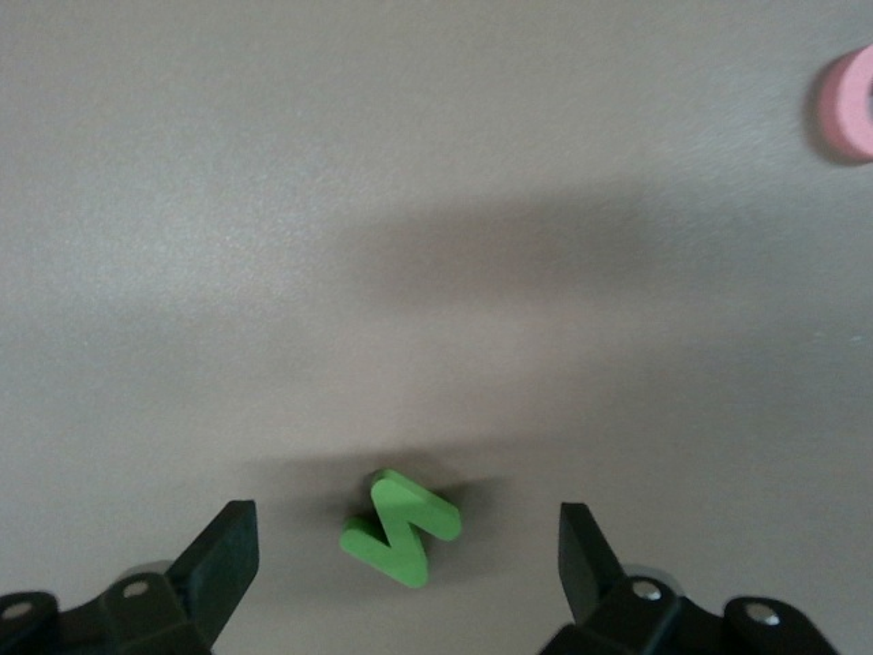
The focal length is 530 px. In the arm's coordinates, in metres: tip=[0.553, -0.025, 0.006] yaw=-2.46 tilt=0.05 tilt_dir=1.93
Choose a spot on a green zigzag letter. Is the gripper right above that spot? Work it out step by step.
Green zigzag letter: at (404, 504)
Where the gripper would land: (409, 524)
Error right in the picture ~ -0.001 m
Error up in the picture ~ 0.007 m
Picture right, in the arm's axes = (cos(yaw), sin(yaw)) = (cos(-2.46), sin(-2.46)) = (-0.777, -0.630)
Picture up, in the arm's axes = (-sin(yaw), cos(yaw)) = (0.630, -0.777)
Move = error right * picture right + error up * picture up = -0.001 * (-0.777, -0.630) + 0.007 * (0.630, -0.777) = (0.005, -0.005) m
New position = tip + move = (0.553, -0.025) + (0.005, -0.005) = (0.558, -0.030) m
Length of the move = sqrt(0.005**2 + (-0.005)**2) = 0.007 m
Lined up (within 0.02 m)? 0.007 < 0.02, so yes
